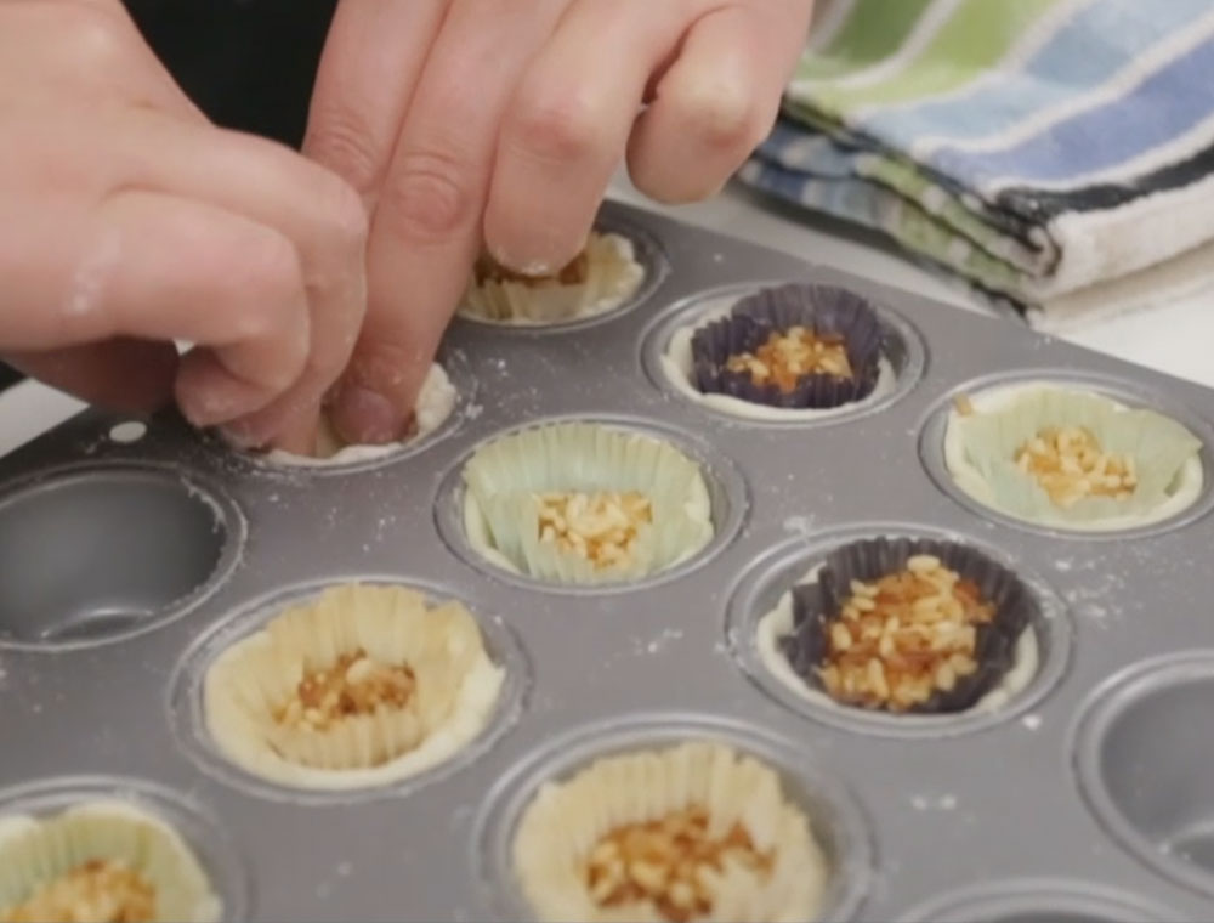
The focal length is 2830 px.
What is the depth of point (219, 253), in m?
0.399
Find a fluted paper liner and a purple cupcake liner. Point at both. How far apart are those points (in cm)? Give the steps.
Fluted paper liner: at (361, 735), depth: about 40.7 cm
Purple cupcake liner: at (889, 561), depth: about 43.6 cm
Gap across the image: about 8.2 cm
Depth gap = 43.6 - 40.7 = 2.9 cm
Total distance = sqrt(gap across the image^2 + depth gap^2) = sqrt(8.2^2 + 2.9^2) = 8.7 cm
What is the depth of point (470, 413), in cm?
47.3
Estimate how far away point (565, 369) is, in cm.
48.5
